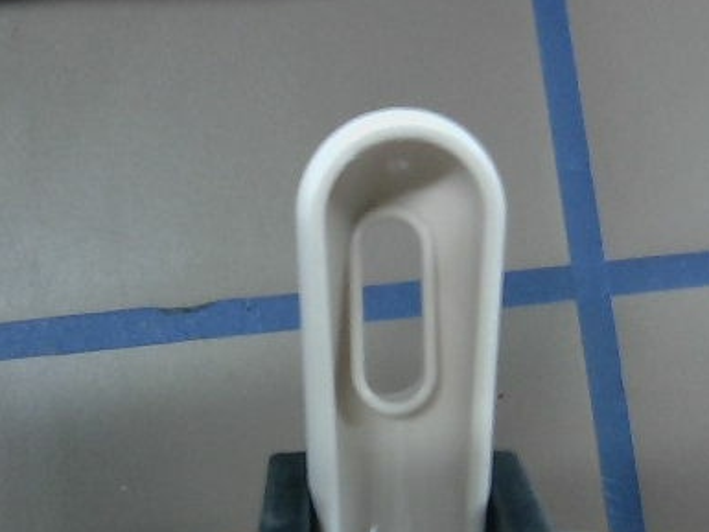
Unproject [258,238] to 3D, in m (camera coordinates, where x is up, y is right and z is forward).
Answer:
(0.007, -0.026, 0.233)

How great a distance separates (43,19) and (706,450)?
216mm

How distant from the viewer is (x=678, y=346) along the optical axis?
237 mm

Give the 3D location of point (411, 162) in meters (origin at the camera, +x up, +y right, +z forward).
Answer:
(0.017, 0.009, 0.141)

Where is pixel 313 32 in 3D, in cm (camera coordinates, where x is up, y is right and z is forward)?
(6.5, -1.1, 24.2)

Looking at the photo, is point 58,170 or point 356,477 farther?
point 58,170

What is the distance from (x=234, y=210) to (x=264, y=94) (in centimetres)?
3.4

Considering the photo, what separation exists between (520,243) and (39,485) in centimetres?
14.3

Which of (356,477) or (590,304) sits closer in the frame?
(356,477)

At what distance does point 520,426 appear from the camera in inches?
9.10

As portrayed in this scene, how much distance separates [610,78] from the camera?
247mm

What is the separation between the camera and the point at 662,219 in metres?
0.242

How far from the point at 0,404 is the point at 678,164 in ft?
0.642

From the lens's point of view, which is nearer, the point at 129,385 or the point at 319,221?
the point at 319,221

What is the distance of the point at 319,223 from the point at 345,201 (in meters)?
0.010

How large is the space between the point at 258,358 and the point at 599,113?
11.7cm

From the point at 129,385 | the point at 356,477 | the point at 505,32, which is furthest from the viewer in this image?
the point at 505,32

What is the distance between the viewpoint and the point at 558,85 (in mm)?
245

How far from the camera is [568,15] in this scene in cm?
24.8

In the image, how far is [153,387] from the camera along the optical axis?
225 mm

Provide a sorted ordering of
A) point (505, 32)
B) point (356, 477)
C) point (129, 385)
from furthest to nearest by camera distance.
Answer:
point (505, 32) → point (129, 385) → point (356, 477)

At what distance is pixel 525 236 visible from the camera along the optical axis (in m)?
0.239

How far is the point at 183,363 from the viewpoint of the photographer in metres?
0.227
